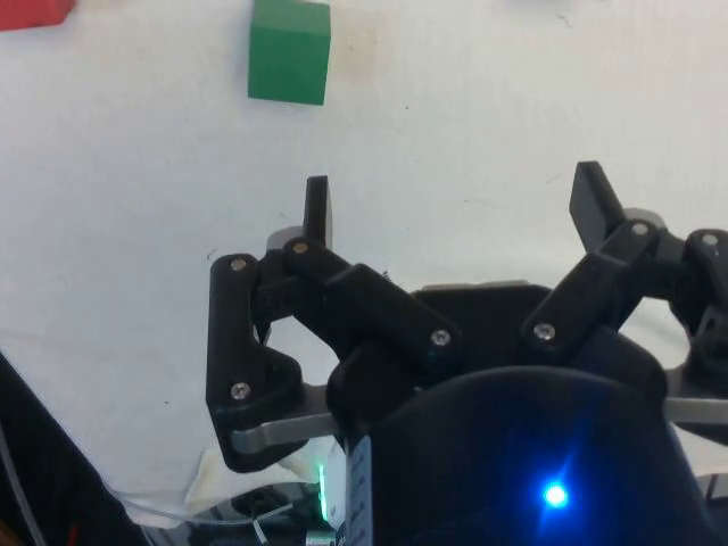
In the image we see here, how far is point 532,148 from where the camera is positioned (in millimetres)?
550

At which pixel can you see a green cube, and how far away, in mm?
[288,50], 434 mm

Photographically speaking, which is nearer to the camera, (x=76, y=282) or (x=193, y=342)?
(x=76, y=282)

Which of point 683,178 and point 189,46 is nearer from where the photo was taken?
point 189,46

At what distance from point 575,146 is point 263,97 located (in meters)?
0.252

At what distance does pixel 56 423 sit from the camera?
75.2 centimetres

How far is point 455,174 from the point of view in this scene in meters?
0.562

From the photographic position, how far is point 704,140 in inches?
21.81

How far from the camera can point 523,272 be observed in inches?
25.13

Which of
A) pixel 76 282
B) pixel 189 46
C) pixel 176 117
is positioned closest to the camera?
pixel 189 46

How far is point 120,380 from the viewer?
2.324ft

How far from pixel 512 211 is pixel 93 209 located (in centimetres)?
34.7

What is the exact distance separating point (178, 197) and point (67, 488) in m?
0.795

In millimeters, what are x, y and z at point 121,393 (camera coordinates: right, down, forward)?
(-254, 112, 721)

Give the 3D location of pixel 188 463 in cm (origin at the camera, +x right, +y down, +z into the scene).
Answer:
(-20.8, 20.9, 81.3)

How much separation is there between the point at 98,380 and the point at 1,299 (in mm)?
128

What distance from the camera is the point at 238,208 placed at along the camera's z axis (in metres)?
0.572

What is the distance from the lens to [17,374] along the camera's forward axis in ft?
2.278
